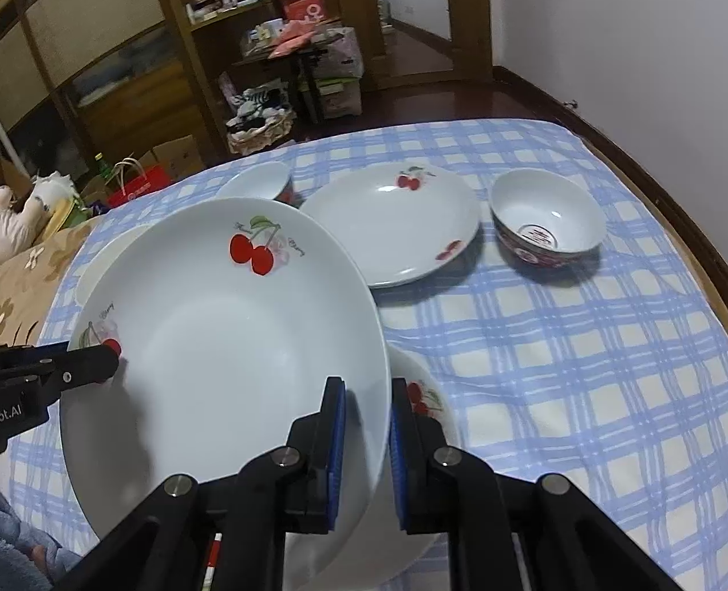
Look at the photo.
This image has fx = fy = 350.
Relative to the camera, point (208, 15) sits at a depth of 924 millimetres.
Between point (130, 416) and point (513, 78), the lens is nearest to point (130, 416).
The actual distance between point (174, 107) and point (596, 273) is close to 1603 millimetres.
